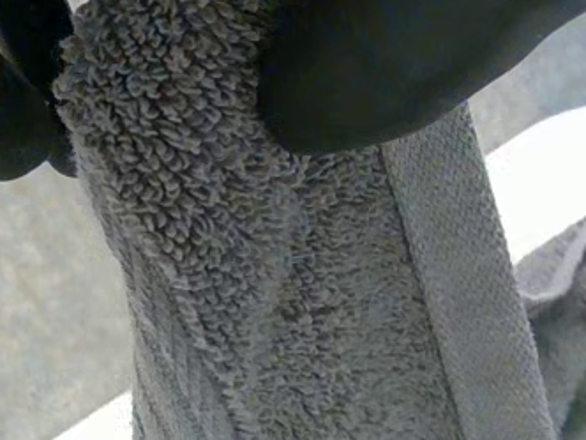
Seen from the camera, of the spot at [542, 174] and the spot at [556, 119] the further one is the spot at [556, 119].
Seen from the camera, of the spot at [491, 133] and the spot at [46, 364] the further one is the spot at [491, 133].
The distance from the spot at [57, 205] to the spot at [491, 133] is 619 millimeters.
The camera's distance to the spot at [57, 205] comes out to 708 millimeters.
